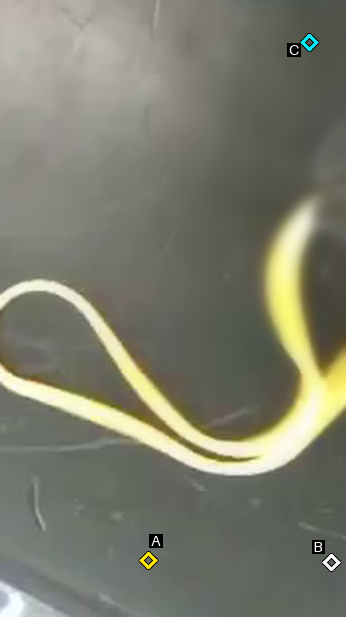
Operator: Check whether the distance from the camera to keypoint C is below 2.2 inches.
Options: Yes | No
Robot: No
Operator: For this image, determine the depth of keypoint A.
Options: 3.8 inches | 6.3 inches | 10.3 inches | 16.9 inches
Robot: 6.3 inches
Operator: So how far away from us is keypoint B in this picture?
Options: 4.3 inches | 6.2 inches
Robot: 6.2 inches
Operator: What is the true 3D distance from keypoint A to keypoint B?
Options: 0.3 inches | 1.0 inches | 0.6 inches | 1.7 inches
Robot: 1.7 inches
